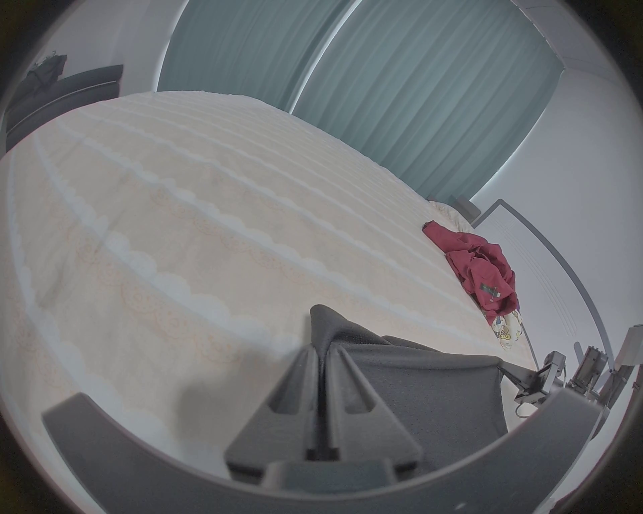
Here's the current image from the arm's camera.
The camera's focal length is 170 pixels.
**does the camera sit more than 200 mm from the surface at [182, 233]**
no

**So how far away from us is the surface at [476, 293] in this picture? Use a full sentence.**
The surface at [476, 293] lies at roughly 318 mm from the camera.

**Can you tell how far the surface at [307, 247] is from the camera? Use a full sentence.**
From the viewpoint of this photo, the surface at [307, 247] is 170 mm away.

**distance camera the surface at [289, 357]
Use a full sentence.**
The scene depth at the surface at [289, 357] is 96 mm.

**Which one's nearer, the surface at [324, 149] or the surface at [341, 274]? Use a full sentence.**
Between the surface at [324, 149] and the surface at [341, 274], the one closer to the camera is the surface at [341, 274].

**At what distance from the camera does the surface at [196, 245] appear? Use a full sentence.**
Relative to the camera, the surface at [196, 245] sits at a depth of 111 mm.

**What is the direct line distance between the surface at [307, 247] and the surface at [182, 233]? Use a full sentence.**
The surface at [182, 233] lies at a distance from the surface at [307, 247] of about 110 mm.

